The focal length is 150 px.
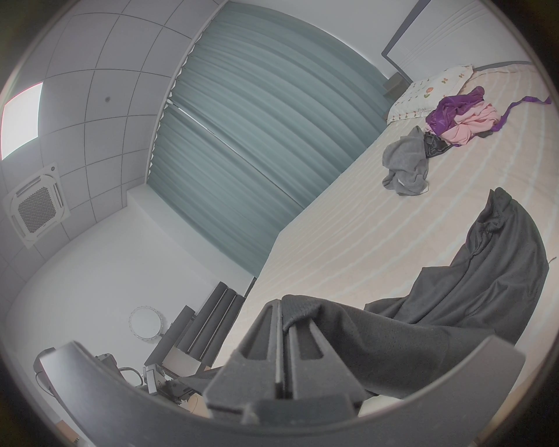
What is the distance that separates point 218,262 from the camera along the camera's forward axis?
2.442 m

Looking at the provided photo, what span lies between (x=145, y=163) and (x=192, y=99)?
147.1 centimetres

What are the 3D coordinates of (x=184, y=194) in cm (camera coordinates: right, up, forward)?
(-155.0, 47.7, 219.1)

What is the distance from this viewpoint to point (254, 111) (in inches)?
55.11

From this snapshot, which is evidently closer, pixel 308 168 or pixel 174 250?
pixel 308 168

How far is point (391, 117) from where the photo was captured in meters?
0.849

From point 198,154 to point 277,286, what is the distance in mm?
1983

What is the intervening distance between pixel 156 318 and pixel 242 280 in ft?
4.933

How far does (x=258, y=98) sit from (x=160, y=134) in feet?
5.590

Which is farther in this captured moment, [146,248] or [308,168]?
[146,248]

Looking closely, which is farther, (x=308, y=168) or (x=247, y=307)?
(x=308, y=168)

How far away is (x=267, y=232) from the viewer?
6.973ft

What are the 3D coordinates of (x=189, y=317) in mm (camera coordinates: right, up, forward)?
(-1207, -1264, 1656)

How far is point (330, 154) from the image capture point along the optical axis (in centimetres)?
144.7

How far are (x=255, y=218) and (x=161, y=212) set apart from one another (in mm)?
1769

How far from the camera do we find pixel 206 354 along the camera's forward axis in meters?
1.478

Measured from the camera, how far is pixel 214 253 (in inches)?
98.09

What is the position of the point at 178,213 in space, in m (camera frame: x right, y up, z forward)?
(-1.830, 0.194, 2.434)

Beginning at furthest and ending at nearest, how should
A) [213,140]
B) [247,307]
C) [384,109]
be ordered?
[213,140] → [384,109] → [247,307]

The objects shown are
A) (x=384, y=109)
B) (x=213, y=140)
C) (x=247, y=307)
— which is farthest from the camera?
(x=213, y=140)

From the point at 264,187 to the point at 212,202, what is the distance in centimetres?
85.8

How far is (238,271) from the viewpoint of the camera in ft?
8.448

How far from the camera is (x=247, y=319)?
0.730 meters
